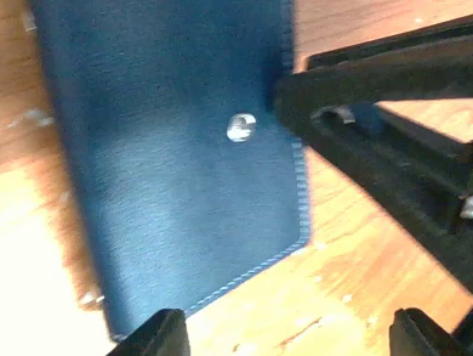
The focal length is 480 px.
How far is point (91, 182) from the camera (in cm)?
11.8
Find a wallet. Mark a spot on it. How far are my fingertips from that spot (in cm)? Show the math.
Where the fingertips would meet: pixel (287, 338), depth ≈ 9.5 cm
Wallet: pixel (165, 35), depth ≈ 12.1 cm
Ahead = object depth − fingertip depth = 12.1 − 9.5 = 2.6 cm
Right of the fingertips ≈ -3.1 cm
Down from the fingertips ≈ -6.7 cm
Straight-line distance = √(ahead² + right² + down²) = √(2.6² + (-3.1)² + (-6.7)²) = 7.8 cm
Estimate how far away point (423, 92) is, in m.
0.112
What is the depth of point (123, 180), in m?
0.123
